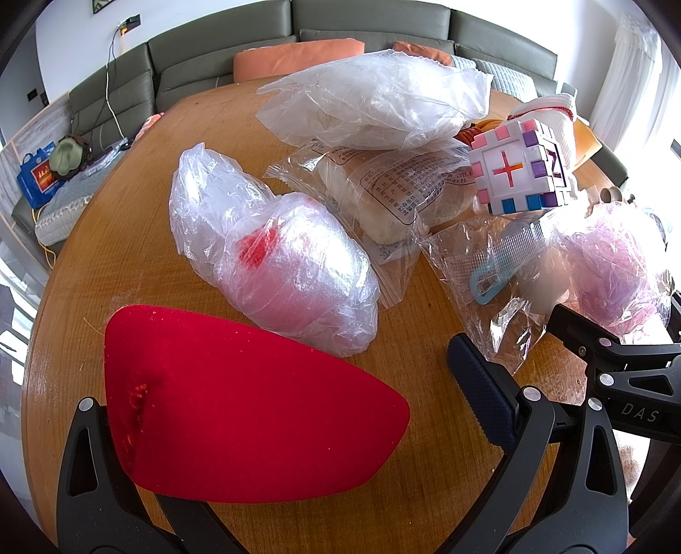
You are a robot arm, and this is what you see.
Q1. Estimate depth: the surface at [271, 73]. (in centimetres) Round it.
A1. 81

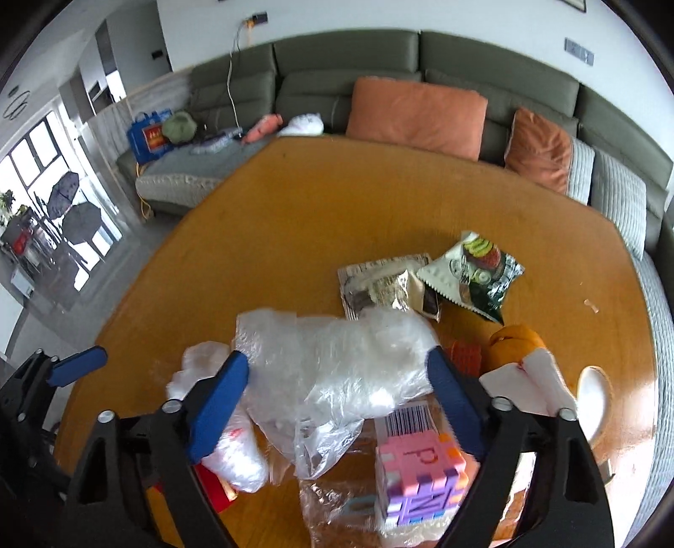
Q2. Estimate depth: the surface at [490, 184]. (in centimetres) Round it.
A2. 34

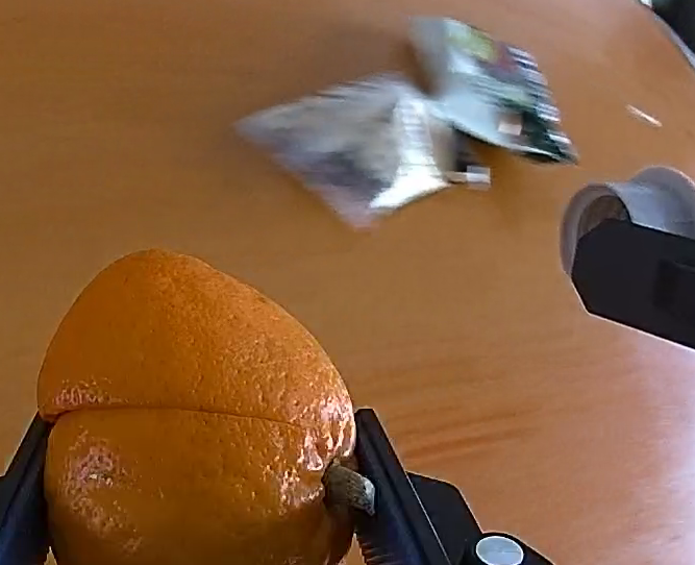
Q3. Estimate depth: the surface at [198, 486]. (in centimetres) Round it.
A3. 8

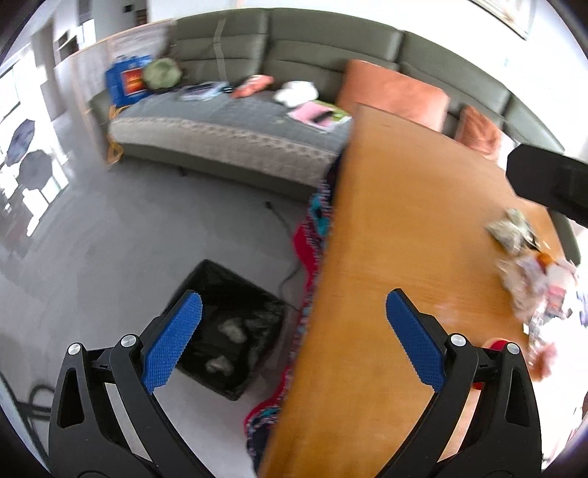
Q4. Estimate depth: the surface at [299, 73]. (in centimetres) Round it.
A4. 102

